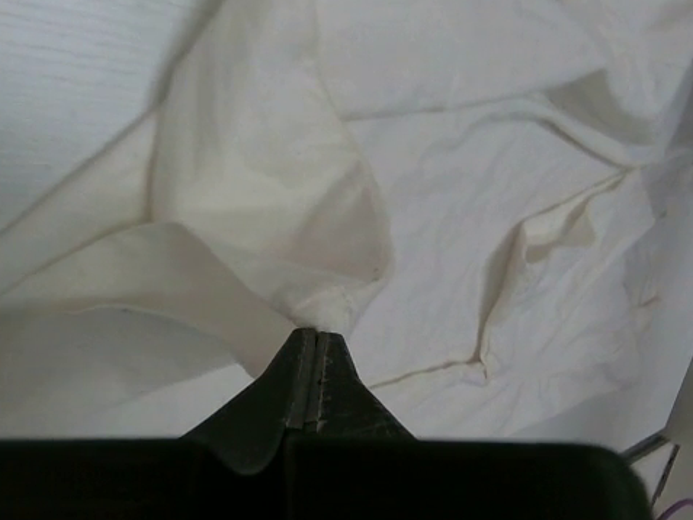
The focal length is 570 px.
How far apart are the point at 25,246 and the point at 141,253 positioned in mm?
37

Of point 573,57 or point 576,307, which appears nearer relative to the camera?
point 573,57

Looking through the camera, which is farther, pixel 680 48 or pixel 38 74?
pixel 680 48

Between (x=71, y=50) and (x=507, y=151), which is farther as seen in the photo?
(x=507, y=151)

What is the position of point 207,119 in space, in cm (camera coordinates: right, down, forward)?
(-4.8, -4.9, 19.9)

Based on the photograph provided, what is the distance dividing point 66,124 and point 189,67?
4.5cm

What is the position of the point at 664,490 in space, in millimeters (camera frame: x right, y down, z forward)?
(449, 325, 791)

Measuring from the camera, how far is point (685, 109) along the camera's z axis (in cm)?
44.9

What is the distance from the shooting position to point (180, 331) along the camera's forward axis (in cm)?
23.6

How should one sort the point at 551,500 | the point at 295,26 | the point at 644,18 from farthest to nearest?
the point at 644,18, the point at 295,26, the point at 551,500

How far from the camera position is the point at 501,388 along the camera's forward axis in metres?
0.420

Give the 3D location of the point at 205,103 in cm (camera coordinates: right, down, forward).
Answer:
(-4.9, -5.4, 19.8)

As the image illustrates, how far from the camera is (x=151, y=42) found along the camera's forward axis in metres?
0.195

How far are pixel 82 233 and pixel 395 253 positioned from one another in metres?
0.160

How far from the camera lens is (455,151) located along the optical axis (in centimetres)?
30.8

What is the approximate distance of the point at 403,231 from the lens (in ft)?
0.997

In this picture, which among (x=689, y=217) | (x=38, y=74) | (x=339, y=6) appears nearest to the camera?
(x=38, y=74)

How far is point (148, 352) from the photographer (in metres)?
0.230

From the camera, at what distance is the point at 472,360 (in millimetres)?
390

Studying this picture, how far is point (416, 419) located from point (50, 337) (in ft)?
0.766

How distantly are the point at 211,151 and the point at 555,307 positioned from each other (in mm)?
312

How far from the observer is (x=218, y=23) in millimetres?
199

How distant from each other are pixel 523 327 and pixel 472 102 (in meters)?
0.180
